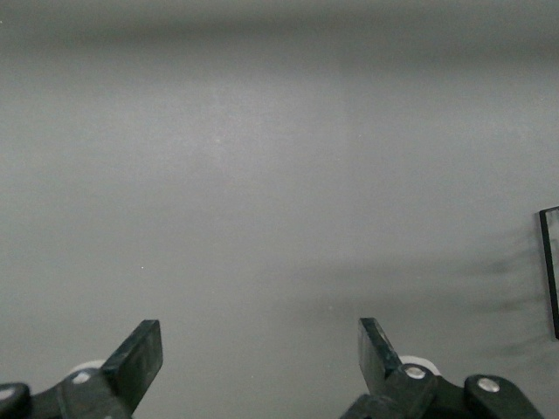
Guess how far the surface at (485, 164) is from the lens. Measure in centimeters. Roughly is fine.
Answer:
55 cm
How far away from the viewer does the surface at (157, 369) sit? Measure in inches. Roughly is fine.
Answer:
6 in
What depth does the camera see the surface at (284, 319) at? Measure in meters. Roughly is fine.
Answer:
0.58 m
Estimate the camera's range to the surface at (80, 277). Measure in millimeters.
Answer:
585 mm
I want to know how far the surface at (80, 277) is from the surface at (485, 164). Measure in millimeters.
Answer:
712 mm
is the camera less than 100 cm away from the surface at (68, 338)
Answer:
yes
